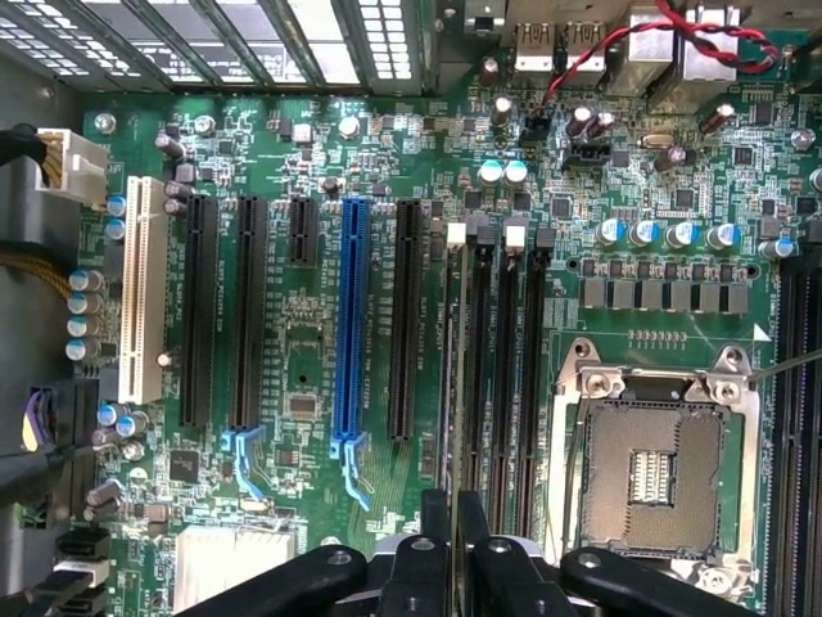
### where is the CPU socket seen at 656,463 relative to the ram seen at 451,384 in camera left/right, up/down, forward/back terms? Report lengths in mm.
78 right / 29 down / 6 back

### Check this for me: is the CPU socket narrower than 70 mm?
yes

